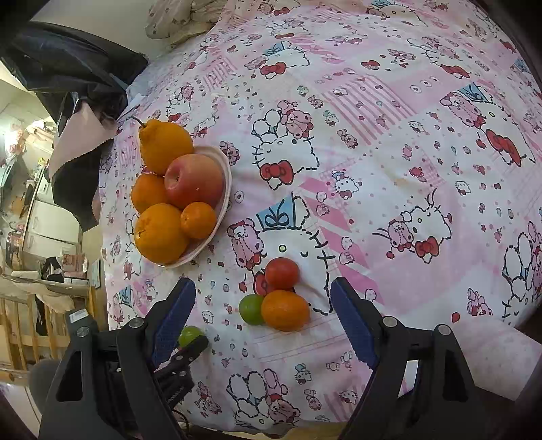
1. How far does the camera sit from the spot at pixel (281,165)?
approx. 25.1 cm
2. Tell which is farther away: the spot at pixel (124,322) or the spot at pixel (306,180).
the spot at pixel (124,322)
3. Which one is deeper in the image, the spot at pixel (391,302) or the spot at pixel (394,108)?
the spot at pixel (394,108)
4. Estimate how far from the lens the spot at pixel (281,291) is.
approx. 18.7 cm
